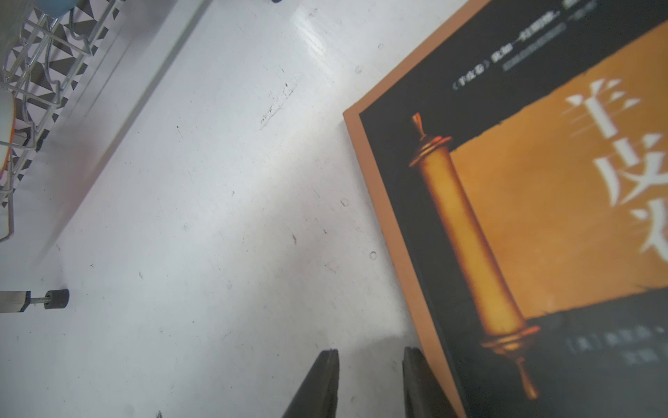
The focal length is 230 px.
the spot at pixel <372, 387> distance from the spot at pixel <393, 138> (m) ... 0.108
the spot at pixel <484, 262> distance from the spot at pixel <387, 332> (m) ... 0.051
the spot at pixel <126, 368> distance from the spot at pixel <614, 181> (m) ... 0.311
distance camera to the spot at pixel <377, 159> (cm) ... 11.1
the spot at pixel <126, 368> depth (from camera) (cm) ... 18.7
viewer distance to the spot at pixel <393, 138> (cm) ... 10.8
